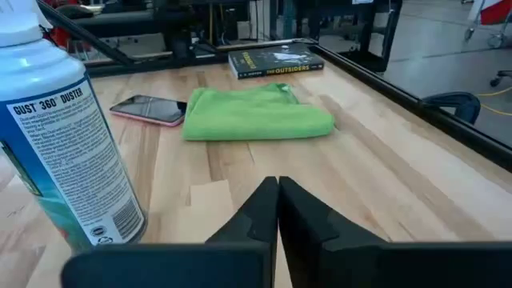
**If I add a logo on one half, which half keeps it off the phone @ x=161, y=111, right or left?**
right

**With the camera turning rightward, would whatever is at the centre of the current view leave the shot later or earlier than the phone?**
later

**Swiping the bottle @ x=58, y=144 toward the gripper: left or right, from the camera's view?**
right

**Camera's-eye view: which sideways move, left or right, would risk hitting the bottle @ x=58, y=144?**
left

